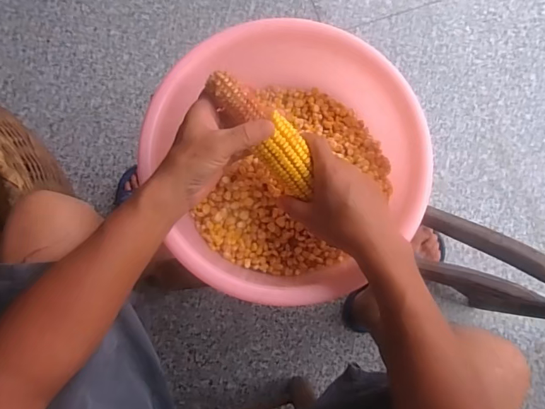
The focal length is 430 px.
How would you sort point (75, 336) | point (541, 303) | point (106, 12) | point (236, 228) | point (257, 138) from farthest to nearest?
1. point (106, 12)
2. point (541, 303)
3. point (236, 228)
4. point (257, 138)
5. point (75, 336)

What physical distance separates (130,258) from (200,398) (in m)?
0.573

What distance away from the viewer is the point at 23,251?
0.417 metres

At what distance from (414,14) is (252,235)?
75.7cm

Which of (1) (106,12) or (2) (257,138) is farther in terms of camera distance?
(1) (106,12)

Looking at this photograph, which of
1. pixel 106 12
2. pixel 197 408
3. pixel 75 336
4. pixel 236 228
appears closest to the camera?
pixel 75 336

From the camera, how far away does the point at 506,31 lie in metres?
1.013

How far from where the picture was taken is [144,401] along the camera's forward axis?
0.510m

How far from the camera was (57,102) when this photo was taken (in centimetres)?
94.0

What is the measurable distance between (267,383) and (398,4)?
2.918ft

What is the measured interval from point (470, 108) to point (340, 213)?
71.0cm

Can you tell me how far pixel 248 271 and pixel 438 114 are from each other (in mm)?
666

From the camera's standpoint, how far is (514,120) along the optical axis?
993 mm

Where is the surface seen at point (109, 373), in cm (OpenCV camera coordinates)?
(-17.5, 18.1, 46.4)

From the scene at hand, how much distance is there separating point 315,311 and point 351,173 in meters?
0.536

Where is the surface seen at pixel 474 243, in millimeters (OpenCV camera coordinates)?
(277, 54, 594)

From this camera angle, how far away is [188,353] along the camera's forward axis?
0.885 meters

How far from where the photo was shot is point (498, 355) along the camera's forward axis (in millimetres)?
435

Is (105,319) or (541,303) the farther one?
(541,303)

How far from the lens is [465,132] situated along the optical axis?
3.185 feet

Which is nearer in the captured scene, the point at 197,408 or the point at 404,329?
the point at 404,329

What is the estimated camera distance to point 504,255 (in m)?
0.590

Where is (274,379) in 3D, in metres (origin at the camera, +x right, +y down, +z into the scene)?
(0.003, 0.357, 0.884)
